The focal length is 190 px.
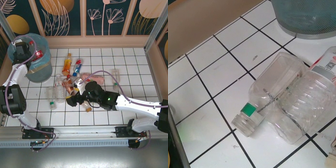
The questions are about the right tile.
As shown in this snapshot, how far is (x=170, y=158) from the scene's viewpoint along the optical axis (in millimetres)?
346

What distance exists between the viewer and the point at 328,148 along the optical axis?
0.291 metres

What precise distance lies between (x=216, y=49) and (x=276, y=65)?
0.779ft

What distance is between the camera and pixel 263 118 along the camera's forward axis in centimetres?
33.0

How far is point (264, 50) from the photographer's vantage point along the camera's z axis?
1.498 feet

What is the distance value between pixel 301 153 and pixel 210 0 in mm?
504

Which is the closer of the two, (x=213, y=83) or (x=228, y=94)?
(x=228, y=94)

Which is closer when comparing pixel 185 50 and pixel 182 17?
pixel 182 17

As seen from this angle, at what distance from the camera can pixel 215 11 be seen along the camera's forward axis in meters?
0.605

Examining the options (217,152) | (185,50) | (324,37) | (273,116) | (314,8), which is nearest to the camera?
(273,116)

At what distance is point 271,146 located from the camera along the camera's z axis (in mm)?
320

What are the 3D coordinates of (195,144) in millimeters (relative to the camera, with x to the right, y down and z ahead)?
(-110, 118, 367)

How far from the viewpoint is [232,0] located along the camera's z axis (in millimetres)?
614

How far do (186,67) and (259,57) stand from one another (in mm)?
210

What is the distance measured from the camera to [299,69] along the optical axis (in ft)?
1.086

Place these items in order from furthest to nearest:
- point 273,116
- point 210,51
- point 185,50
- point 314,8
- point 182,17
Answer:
1. point 185,50
2. point 182,17
3. point 210,51
4. point 314,8
5. point 273,116

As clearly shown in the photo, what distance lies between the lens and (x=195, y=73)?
488mm

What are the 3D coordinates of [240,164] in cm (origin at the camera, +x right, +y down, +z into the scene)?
(-1.9, 13.5, 31.9)

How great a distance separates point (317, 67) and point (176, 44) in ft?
1.528

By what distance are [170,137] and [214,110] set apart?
0.332 ft

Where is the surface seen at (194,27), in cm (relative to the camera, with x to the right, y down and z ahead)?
(-18.3, -18.2, 60.0)

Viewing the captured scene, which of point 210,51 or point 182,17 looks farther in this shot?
point 182,17

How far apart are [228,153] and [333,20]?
0.329 metres
